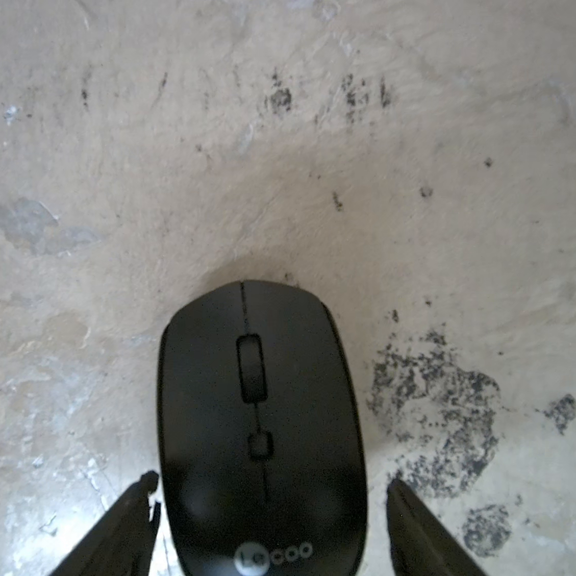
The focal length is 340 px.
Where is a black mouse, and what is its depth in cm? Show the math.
Location: (258, 417)
Edge pixels: (161, 457), (360, 437)
Apparent size = √((360 − 161)² + (457 − 437)²) = 200 px
True size ≈ 5.4 cm
Depth = focal length × true size / apparent size = 340 × 5.4 / 200 = 9.2 cm
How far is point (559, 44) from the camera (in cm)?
11.8
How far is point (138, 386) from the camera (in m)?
0.116
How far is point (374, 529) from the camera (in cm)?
12.4
